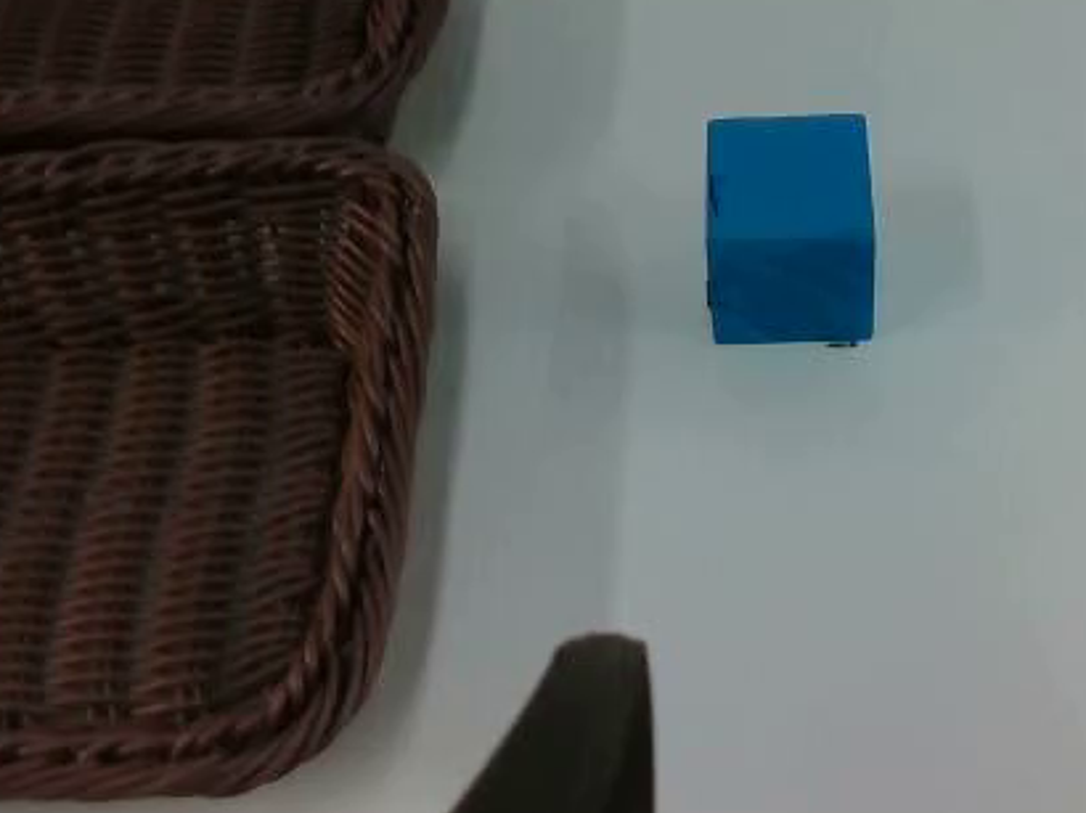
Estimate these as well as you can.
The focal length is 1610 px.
1. What distance is the blue cube at pixel (790, 221) from the camera at?
[a] 0.667 m [b] 0.454 m
[b]
2. What distance is the brown wicker basket at pixel (149, 350) from the camera at?
[a] 0.946 m [b] 1.841 m [c] 0.486 m
[c]
3. How much is the width of the blue cube at pixel (790, 221)?
[a] 0.068 m [b] 0.046 m
[b]
